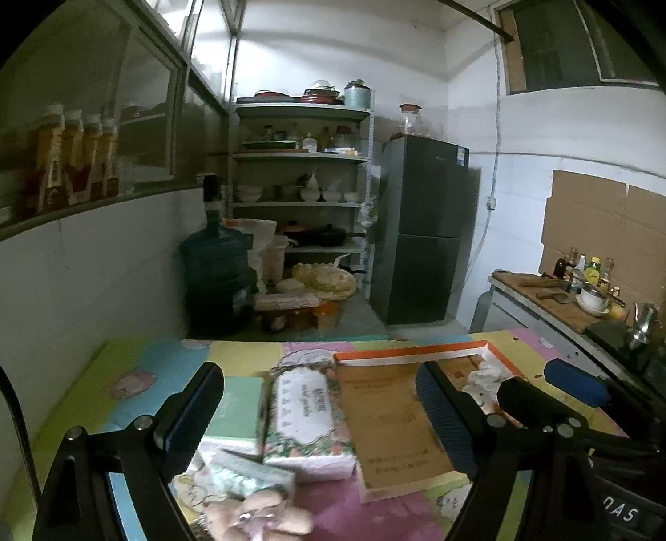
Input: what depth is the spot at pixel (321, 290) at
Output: In camera coordinates, the spot at pixel (321, 290) has a depth of 130.5 cm.
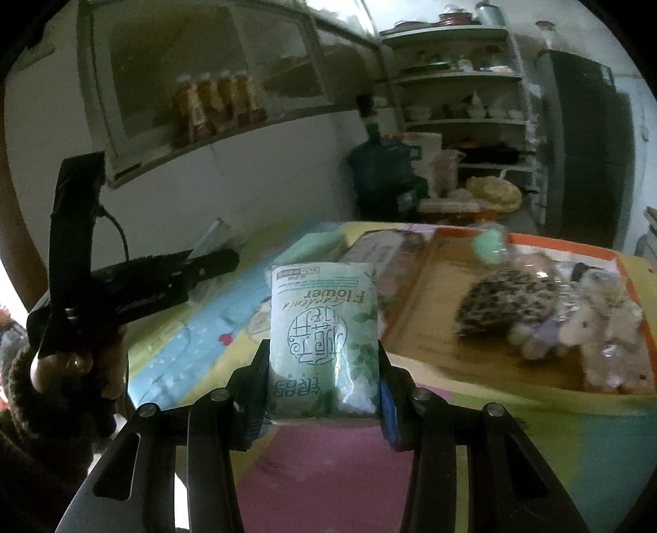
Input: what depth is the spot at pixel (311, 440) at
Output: In camera coordinates, the spot at pixel (311, 440) has a depth of 17.3 cm.
